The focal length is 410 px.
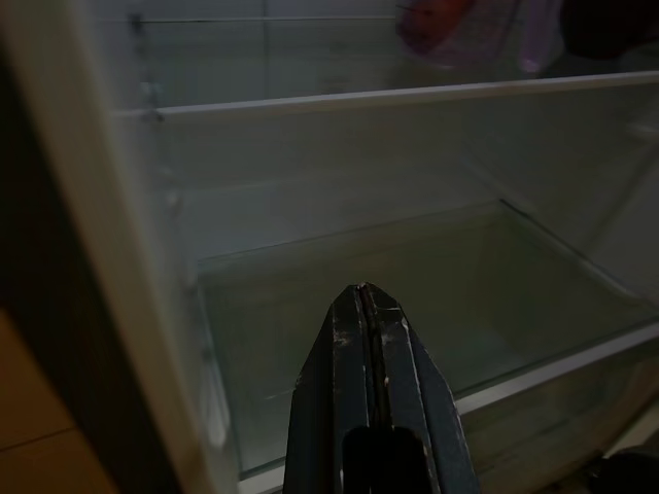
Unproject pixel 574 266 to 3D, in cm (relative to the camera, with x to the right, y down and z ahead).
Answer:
(30.1, 2.1, 50.3)

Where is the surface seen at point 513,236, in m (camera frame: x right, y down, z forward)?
(0.255, -0.017, 0.570)

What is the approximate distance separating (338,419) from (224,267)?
1.390 ft

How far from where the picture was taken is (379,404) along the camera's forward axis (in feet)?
0.226

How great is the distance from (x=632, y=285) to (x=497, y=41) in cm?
31.7

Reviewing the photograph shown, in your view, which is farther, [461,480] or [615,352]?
[615,352]

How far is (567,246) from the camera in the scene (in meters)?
0.515

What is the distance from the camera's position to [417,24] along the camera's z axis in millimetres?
315

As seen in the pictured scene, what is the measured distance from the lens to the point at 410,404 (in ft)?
0.223

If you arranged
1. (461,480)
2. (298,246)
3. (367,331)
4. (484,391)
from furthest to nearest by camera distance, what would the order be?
(298,246) > (484,391) > (367,331) > (461,480)

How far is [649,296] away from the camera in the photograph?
0.440 m

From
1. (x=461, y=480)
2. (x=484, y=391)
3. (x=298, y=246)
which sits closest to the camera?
(x=461, y=480)

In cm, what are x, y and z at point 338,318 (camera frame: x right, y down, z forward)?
(0.2, 1.5, 8.6)

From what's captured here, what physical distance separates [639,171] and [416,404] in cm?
47.8

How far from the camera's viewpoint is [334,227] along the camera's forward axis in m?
0.542

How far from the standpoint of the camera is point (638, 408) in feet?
1.681

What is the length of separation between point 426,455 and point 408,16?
13.16 inches

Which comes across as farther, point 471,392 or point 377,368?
point 471,392

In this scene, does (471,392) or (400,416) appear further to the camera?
(471,392)

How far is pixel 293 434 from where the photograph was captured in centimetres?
6.9

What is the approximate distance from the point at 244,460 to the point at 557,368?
27.9 cm

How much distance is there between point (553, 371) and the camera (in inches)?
14.32

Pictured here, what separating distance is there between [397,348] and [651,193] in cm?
46.9
